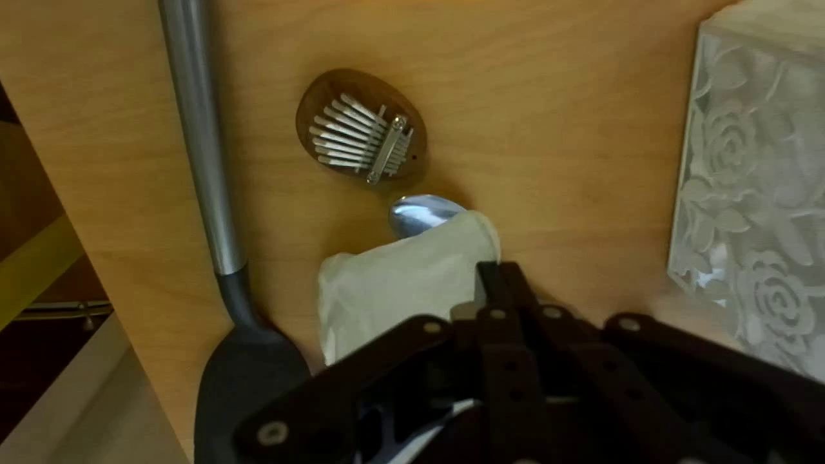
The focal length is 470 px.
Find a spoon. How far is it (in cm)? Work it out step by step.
Position in the image: (416, 213)
Edges: (392, 224), (446, 199)
Apparent span = √((446 - 392)² + (224 - 199)²) = 60 px
Actual span ≈ 3.4 cm
Distance = focal length · actual span / apparent span = 470 · 3.4 / 60 = 26.6 cm
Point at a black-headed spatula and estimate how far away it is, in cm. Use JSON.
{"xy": [251, 381], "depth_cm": 34.2}
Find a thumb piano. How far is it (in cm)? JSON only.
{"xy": [360, 125], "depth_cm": 23.8}
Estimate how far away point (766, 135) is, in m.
0.20
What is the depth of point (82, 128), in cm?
26.2
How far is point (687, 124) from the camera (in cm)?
26.0
